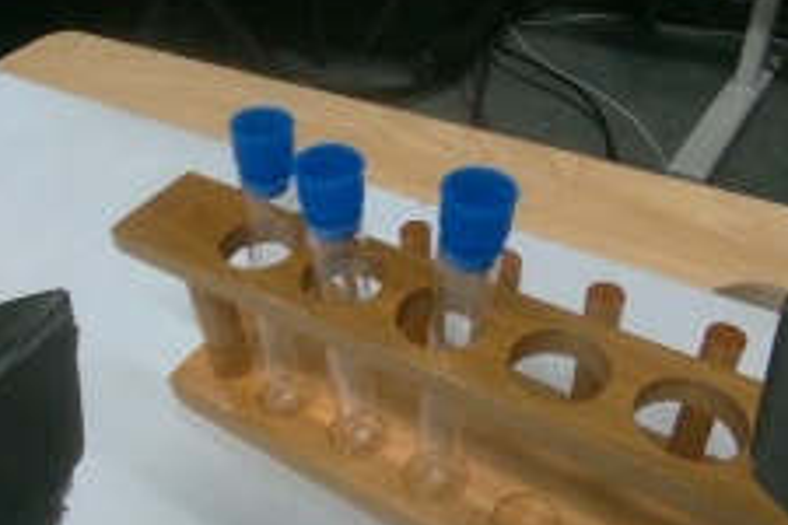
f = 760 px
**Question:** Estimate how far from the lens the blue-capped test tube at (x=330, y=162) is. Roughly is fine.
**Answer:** 17 cm

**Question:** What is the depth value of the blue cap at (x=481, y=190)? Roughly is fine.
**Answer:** 16 cm

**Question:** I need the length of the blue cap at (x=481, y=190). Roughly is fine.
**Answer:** 2 cm

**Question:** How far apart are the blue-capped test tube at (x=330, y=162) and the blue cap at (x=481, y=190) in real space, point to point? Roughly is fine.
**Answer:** 4 cm

